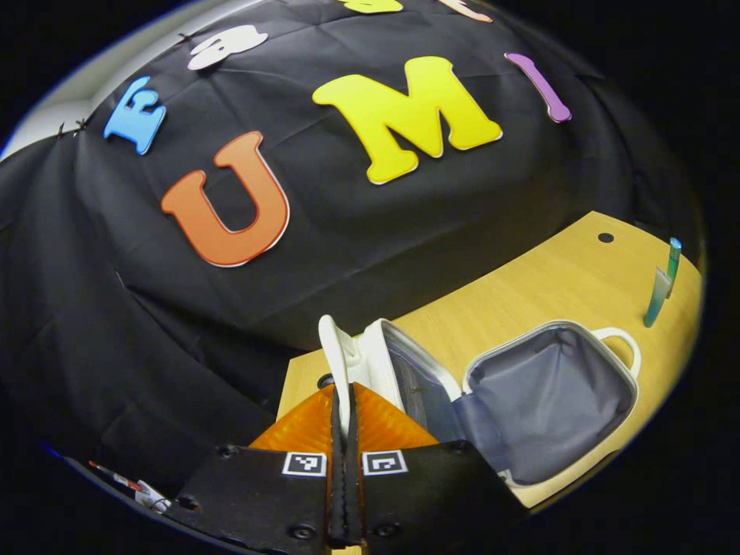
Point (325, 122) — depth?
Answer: 14.9in
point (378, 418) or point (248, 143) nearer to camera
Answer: point (378, 418)
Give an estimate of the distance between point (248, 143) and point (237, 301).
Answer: 16.1in
